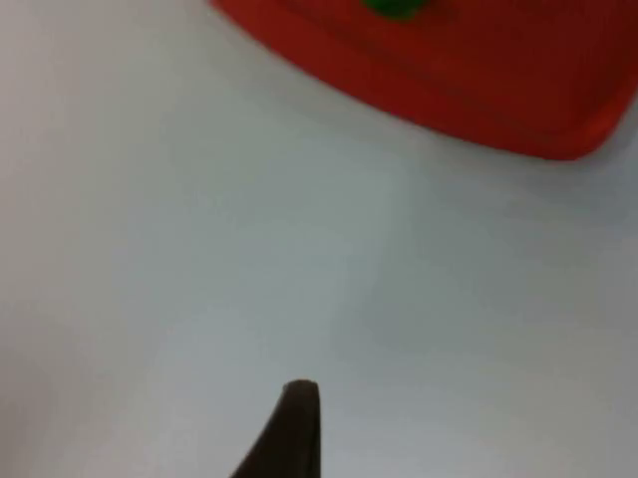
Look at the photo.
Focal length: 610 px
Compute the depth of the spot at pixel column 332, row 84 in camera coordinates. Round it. Roughly 12 in
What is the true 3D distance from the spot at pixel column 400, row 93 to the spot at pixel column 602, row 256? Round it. Roughly 5 in
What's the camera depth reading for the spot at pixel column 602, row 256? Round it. Roughly 11 in
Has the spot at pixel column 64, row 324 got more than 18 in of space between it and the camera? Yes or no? No
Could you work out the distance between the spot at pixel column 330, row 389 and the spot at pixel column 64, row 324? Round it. Roughly 6 in
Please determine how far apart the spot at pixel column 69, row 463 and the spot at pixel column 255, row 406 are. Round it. Roughly 4 in
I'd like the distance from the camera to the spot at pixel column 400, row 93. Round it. Roughly 12 in
